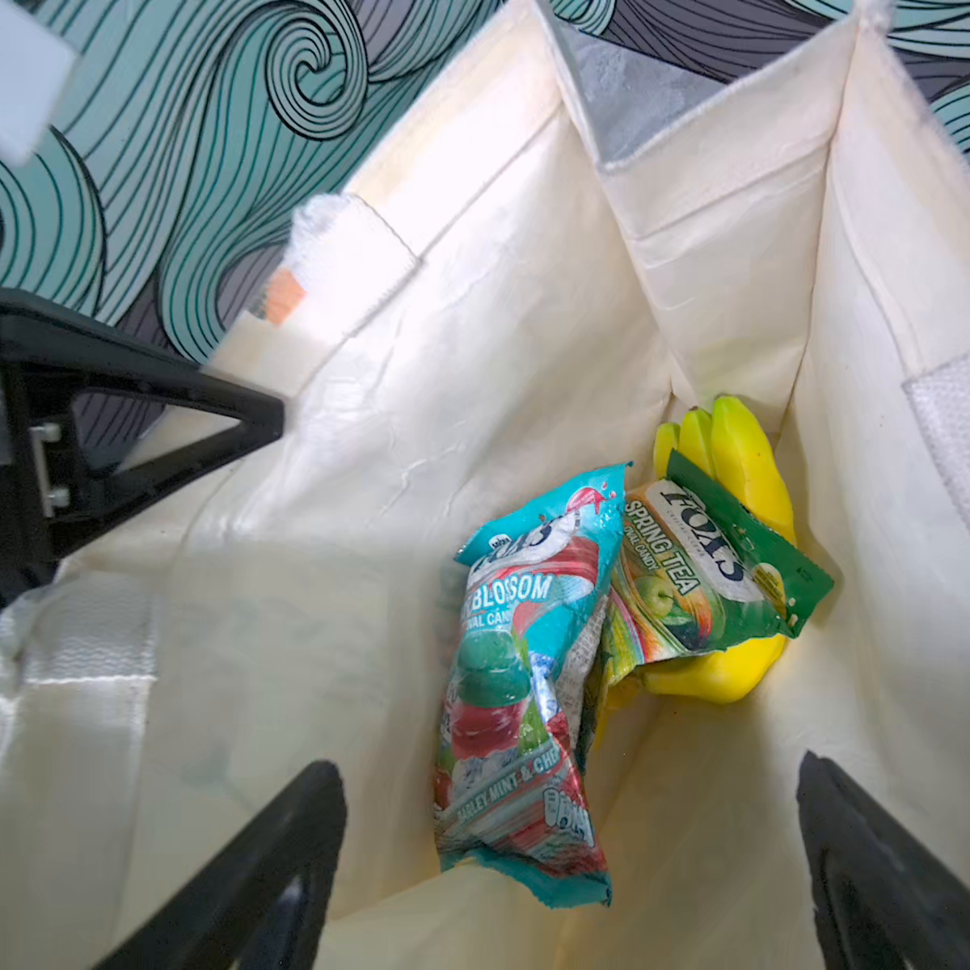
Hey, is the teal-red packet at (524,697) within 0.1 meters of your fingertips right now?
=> no
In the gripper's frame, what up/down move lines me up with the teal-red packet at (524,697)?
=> down: 0.086 meters
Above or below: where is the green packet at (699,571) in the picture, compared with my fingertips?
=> above
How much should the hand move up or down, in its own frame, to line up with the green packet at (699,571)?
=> down: 0.068 meters
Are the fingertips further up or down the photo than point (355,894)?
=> up
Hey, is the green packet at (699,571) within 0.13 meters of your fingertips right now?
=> no
